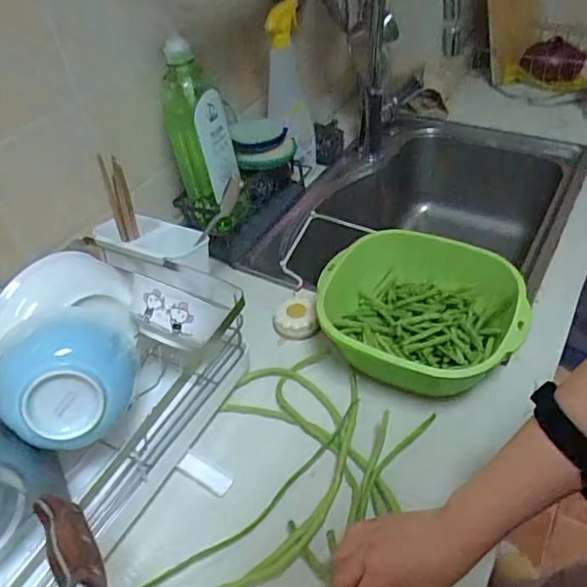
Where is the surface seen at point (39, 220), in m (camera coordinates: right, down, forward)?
(-0.312, -0.090, 0.669)

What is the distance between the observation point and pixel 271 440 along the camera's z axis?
62.0 centimetres

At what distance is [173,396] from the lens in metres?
0.569

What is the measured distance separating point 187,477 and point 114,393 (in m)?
0.146

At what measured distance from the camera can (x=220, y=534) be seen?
55.2 cm

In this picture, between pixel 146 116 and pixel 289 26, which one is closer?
pixel 146 116

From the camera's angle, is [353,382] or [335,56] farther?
[335,56]

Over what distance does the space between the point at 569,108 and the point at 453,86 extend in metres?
0.264

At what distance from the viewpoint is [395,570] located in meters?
0.420

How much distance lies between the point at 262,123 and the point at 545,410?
0.629 metres

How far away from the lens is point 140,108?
0.697 m

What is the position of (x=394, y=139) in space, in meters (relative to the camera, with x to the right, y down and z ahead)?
(0.204, -0.309, 1.094)

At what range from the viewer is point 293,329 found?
2.360 ft

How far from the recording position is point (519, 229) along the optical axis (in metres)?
1.182

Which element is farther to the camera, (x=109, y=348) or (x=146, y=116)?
(x=146, y=116)

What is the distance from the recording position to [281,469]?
0.593 metres

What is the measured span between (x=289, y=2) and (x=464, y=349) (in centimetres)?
57.3

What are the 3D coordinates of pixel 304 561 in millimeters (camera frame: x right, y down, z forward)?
(10, 257, 523)

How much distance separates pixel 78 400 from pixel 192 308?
14.1 centimetres

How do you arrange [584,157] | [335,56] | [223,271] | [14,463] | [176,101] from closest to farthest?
[14,463]
[176,101]
[223,271]
[584,157]
[335,56]

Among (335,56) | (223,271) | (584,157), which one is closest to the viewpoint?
(223,271)

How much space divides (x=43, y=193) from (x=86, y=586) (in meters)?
0.504

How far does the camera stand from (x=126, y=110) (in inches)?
27.20
